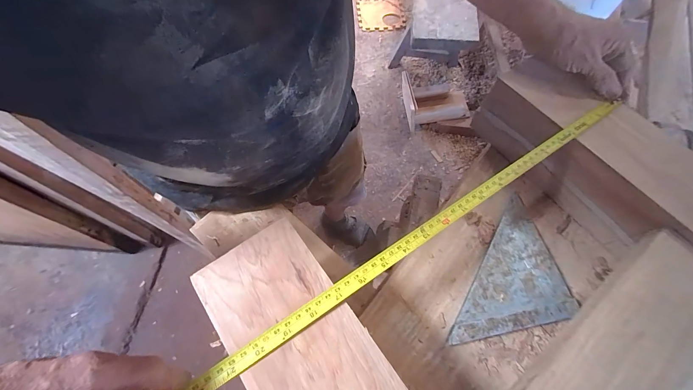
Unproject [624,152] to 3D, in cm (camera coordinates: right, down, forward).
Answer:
(33.0, -5.1, 34.8)

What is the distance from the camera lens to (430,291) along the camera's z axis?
1.193ft

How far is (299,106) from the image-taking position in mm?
266

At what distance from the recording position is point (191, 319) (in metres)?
1.081

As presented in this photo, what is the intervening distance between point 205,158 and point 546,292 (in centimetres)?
40.8

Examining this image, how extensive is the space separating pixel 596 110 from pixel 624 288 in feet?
0.707

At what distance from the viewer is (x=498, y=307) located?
346 millimetres

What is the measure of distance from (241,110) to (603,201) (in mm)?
430

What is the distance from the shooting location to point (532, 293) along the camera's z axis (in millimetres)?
355

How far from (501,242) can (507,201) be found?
6.7 centimetres

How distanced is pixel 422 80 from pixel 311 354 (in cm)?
162.7

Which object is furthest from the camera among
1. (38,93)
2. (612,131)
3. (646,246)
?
(612,131)

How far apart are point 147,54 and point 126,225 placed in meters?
1.075

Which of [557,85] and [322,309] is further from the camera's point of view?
[557,85]

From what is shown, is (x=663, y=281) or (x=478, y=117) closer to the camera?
(x=663, y=281)

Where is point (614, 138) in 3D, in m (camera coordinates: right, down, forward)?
(0.330, -0.070, 0.361)

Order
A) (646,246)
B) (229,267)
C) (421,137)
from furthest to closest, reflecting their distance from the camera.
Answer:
(421,137) > (646,246) > (229,267)

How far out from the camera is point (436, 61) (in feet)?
5.273

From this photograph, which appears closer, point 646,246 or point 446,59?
point 646,246

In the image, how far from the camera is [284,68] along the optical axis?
0.230 m

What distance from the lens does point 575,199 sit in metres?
0.394

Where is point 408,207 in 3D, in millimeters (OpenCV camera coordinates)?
(120, 23, 565)

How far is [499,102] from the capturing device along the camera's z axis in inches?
16.13
